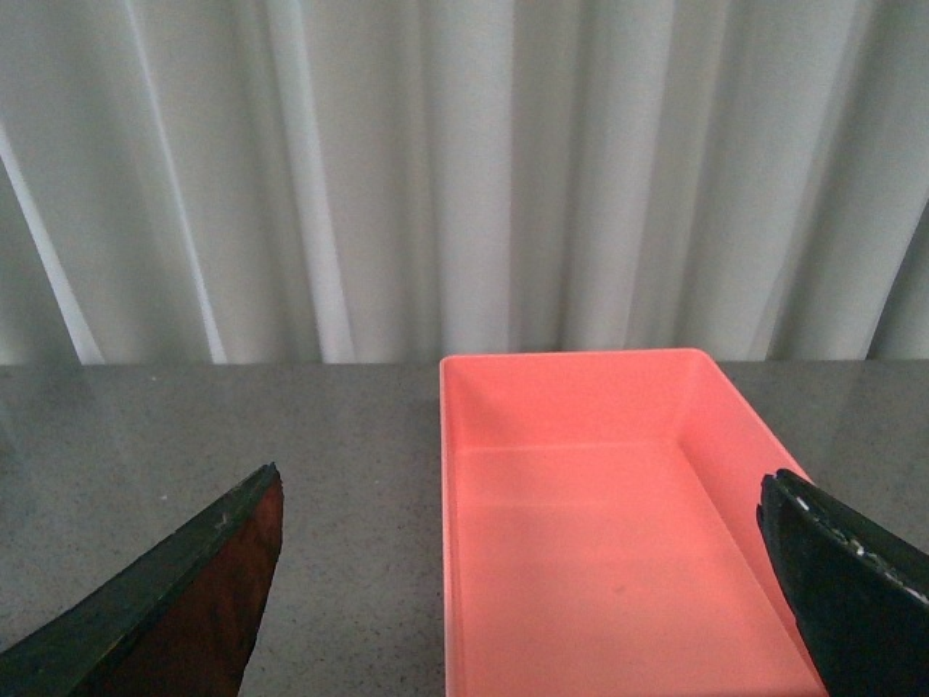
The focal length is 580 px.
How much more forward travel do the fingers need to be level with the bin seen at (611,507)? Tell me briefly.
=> 29 centimeters from the fingertips.
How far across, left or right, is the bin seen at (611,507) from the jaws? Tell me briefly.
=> About 12 centimeters right, I think.
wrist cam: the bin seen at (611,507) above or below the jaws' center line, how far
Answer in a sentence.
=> The bin seen at (611,507) is 29 centimeters down.
